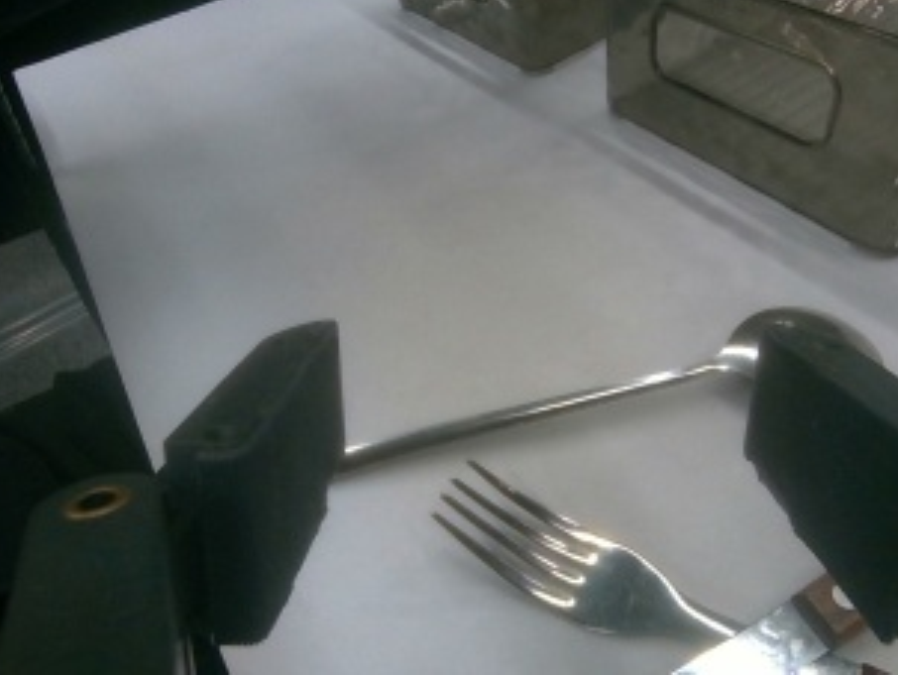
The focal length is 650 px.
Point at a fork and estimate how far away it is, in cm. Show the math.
Position in the image: (590, 578)
Edge pixels: (560, 614), (604, 536)
Size in pixels = sqrt((604 - 560)^2 + (614 - 536)^2) = 90 px
True size ≈ 2.3 cm
Distance from the camera = focal length * true size / size in pixels = 650 * 2.3 / 90 = 16.6 cm
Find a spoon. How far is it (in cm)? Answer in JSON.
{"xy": [735, 361], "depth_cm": 20.2}
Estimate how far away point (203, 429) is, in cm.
6.9
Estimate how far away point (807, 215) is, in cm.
24.4
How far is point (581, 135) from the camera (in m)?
0.306
